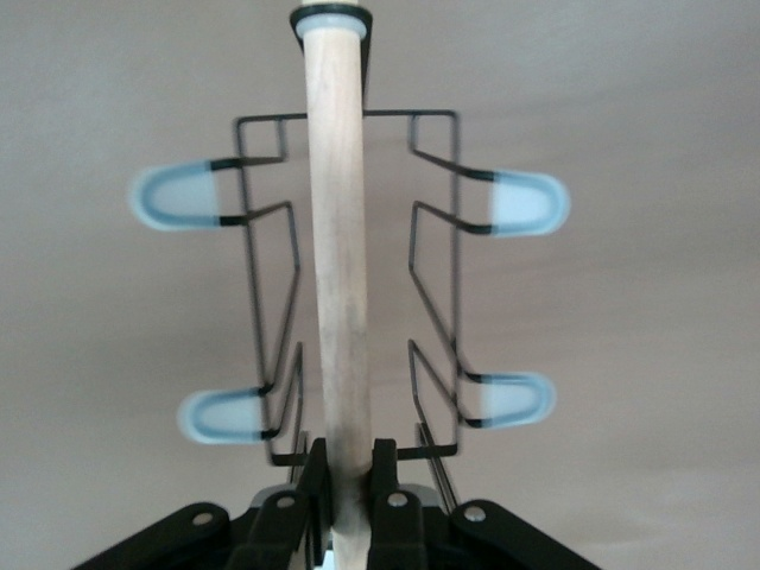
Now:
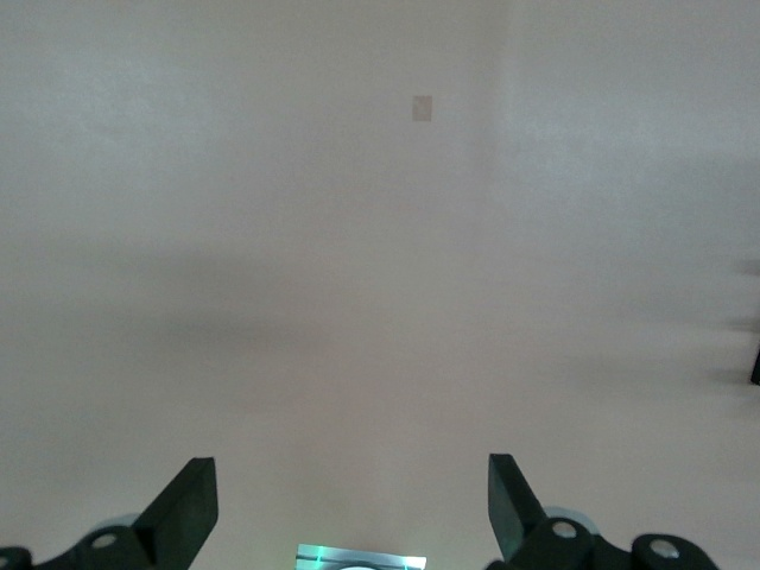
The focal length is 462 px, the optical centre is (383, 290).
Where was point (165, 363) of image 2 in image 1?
[15, 389]
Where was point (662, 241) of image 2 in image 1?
[552, 54]
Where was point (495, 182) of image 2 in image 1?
[275, 47]
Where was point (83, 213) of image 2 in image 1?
out of view
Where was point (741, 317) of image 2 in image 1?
[713, 135]
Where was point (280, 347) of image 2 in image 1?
[119, 341]
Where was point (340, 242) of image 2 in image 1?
[121, 198]
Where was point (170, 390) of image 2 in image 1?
[35, 414]
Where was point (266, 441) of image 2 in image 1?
[156, 443]
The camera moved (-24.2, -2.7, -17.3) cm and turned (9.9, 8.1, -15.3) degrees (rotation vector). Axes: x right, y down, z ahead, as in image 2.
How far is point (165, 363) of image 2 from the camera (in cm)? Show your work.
In image 1: (15, 389)
Lens distortion: small
Without the rotation = (15, 389) rotated by (-9.9, -8.1, 15.3) degrees = (-152, 365)
Disparity in x = -152 - 165 = -317 px
Pixels from centre = -152 - 383 = -535 px
Depth = (focal length * move right - pixels from centre * move ahead) / disparity = (462 * (-24.2) - (-535) * (-17.3)) / (-317) = (-11180.4 - 9255.5) / (-317) = -20435.9 / (-317) = 64.5 cm
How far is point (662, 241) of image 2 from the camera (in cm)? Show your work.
In image 1: (552, 54)
Lens distortion: small
Without the rotation = (552, 54) rotated by (-9.9, -8.1, 15.3) degrees = (514, 193)
Disparity in x = 514 - 662 = -148 px
Pixels from centre = 514 - 383 = 131 px
Depth = (focal length * move right - pixels from centre * move ahead) / disparity = (462 * (-24.2) - 131 * (-17.3)) / (-148) = (-11180.4 - (-2266.3)) / (-148) = -8914.1 / (-148) = 60.2 cm
